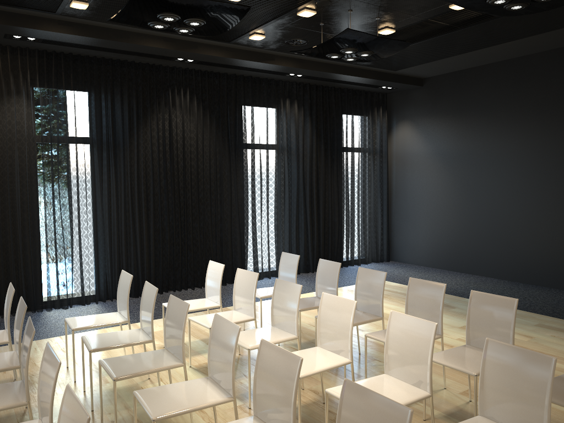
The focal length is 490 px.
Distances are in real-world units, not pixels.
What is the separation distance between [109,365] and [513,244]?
22.7 ft

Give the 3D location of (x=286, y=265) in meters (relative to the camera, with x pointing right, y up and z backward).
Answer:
(0.05, -0.64, -5.75)

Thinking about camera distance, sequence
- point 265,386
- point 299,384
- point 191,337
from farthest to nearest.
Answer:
1. point 191,337
2. point 299,384
3. point 265,386

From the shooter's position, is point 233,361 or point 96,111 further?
point 96,111

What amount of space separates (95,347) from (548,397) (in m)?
3.03

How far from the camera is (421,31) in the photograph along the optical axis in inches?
256

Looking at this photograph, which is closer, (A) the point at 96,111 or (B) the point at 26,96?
(B) the point at 26,96

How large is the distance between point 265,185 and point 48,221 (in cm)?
346

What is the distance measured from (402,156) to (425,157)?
593 millimetres

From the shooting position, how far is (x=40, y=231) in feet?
21.6

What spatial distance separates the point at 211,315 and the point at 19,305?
5.32 ft

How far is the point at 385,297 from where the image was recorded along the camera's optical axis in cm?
713

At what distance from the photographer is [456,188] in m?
8.96

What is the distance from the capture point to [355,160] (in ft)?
31.4

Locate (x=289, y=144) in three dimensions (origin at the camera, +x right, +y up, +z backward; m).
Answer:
(0.13, 1.19, -8.63)

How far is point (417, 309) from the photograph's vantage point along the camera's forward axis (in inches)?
162

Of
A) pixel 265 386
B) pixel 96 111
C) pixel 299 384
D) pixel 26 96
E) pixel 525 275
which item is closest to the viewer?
pixel 265 386

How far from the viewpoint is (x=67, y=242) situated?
6.74 m

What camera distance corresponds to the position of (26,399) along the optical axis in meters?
2.83

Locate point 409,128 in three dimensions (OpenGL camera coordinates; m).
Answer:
(2.56, 1.67, -9.80)

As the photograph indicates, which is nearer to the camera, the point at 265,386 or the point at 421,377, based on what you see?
the point at 265,386

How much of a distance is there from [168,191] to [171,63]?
1.93 m

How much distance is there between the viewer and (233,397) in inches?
112
